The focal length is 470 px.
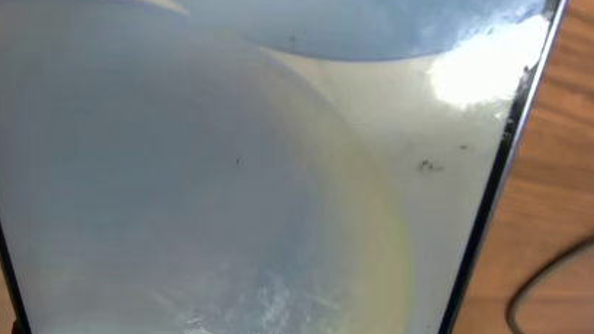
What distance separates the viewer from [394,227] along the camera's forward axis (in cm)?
7.4

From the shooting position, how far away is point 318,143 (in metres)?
0.07

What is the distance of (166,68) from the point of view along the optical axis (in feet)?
0.20

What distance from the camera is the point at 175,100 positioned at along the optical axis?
62mm

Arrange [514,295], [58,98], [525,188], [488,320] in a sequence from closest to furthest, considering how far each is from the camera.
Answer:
[58,98] < [525,188] < [514,295] < [488,320]

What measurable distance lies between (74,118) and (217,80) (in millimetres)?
21

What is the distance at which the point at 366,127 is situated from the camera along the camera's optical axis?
2.59 inches

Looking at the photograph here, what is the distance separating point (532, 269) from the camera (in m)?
0.28

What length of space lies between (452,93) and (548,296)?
0.961 feet

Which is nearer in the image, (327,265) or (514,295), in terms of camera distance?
(327,265)

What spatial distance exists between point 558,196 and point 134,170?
213 mm

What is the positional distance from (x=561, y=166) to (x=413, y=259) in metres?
0.16

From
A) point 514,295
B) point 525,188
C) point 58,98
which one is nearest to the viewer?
point 58,98

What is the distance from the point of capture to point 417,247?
0.08m

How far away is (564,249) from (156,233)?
25.4 centimetres

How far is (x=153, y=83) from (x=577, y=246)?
10.45 inches

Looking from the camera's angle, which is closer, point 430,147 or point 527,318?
point 430,147

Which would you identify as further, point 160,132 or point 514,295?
point 514,295

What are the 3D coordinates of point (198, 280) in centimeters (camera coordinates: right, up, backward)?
(-1.6, -1.9, -7.4)

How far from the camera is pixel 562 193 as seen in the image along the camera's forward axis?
0.23 metres

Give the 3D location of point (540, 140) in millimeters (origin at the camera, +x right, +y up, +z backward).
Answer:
(93, 10, -195)

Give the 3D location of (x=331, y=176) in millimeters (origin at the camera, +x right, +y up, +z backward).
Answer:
(5, -1, -69)

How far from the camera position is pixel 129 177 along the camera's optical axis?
6.7 cm
